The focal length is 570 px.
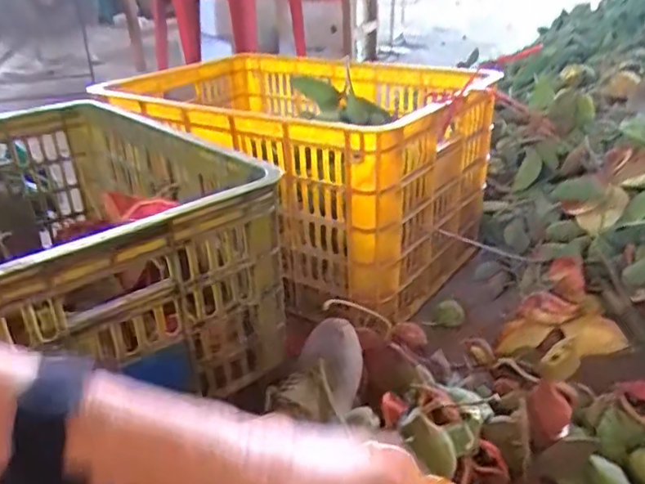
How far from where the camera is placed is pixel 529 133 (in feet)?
3.92

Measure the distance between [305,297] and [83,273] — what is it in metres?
0.44

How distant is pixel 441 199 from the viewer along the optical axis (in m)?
0.89

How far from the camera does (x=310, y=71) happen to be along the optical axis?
1.21m

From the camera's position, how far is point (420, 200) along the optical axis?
81.9cm

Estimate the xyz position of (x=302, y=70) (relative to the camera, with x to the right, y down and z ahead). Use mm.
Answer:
(-41, -356, 1192)

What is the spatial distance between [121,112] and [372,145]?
0.43 metres

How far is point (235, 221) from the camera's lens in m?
0.57

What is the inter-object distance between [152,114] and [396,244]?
17.01 inches

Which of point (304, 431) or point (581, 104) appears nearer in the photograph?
point (304, 431)

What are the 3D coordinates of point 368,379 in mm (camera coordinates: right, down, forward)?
(59, 179, 743)

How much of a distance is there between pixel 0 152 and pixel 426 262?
2.210 ft

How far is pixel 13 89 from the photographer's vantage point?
2.20m

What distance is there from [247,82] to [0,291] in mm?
997

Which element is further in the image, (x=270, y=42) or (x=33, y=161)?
(x=270, y=42)

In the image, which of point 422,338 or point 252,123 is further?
point 252,123

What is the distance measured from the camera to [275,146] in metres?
0.83

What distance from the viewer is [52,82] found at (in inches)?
89.90

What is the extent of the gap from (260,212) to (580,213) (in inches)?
23.96

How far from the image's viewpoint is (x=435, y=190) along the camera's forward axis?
85.6 centimetres

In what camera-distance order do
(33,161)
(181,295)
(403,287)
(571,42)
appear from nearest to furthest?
(181,295) < (403,287) < (33,161) < (571,42)

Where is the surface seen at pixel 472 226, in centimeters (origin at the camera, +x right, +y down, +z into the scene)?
(26.5, -2.8, 101.0)

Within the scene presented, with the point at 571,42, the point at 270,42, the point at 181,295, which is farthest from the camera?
the point at 270,42
